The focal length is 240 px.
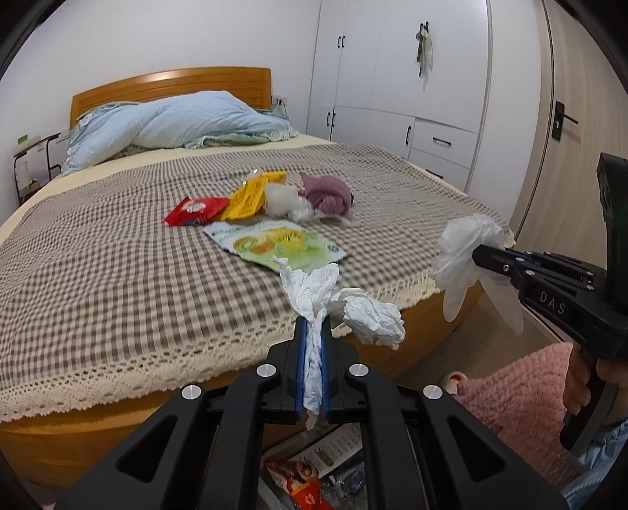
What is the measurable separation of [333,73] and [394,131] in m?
0.89

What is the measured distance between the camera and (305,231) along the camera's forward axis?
0.34 m

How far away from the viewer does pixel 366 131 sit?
154.4 cm

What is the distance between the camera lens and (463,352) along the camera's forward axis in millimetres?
710

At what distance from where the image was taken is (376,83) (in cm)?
129.9

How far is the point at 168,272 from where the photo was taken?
23.2 centimetres

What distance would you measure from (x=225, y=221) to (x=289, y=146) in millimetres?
850

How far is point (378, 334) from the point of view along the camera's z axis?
4.33 inches

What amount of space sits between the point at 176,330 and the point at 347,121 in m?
1.95

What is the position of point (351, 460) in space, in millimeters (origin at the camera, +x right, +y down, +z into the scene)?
(84, 401, 366)

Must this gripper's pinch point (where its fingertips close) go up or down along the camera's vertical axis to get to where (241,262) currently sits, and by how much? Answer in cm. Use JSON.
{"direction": "up", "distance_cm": 3.6}

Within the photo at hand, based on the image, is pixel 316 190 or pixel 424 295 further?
pixel 316 190

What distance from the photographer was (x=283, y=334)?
20.0cm

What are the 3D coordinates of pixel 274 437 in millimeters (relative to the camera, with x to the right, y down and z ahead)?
(-52, 253, 284)

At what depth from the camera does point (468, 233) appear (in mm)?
167

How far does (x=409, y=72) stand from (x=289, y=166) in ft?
3.93

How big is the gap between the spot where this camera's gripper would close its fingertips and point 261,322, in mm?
83

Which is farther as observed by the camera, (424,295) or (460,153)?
(460,153)

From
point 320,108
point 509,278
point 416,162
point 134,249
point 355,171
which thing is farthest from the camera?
point 320,108

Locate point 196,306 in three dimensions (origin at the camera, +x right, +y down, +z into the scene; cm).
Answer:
(-10.3, 3.9, 19.9)

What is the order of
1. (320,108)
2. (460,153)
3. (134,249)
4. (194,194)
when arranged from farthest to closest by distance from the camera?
(320,108) > (460,153) > (194,194) > (134,249)

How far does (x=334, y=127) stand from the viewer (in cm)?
181.8

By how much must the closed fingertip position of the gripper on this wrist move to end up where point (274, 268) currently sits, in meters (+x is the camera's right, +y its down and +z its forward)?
(-0.037, -0.030, 0.112)

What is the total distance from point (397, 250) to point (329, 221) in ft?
0.38

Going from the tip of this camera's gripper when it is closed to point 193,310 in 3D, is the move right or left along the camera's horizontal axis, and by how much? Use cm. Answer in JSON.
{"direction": "left", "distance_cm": 10.4}

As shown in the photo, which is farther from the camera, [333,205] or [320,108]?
[320,108]

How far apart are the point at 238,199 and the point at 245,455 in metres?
0.38
